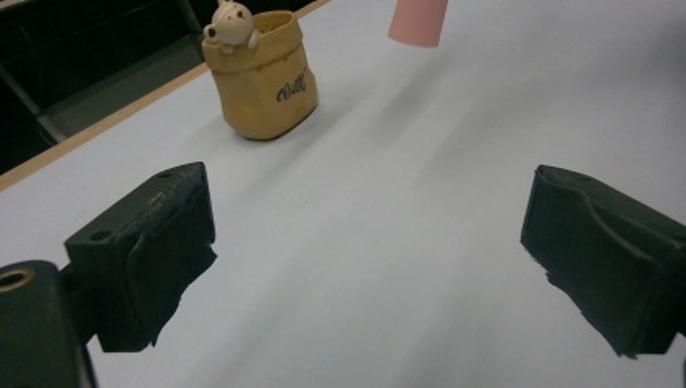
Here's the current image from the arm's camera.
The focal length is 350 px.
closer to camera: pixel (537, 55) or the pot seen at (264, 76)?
The nearer one is the pot seen at (264, 76).
